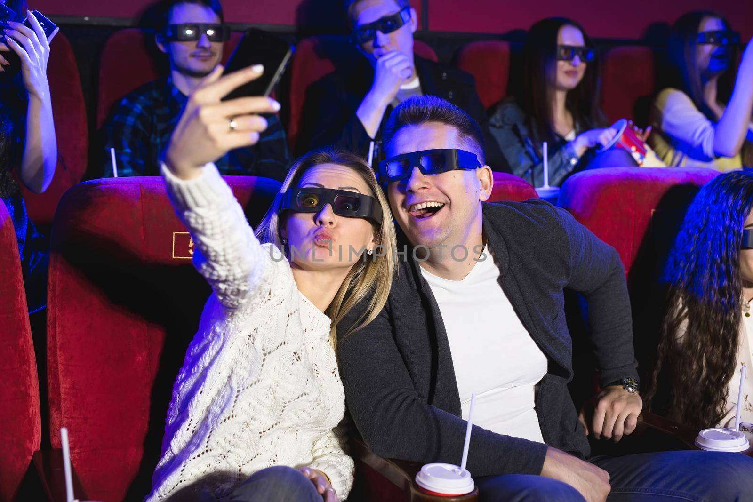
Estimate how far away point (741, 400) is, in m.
1.235
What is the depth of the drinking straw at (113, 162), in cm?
175.3
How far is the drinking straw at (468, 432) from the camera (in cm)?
102.3
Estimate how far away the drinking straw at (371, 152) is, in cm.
190.3
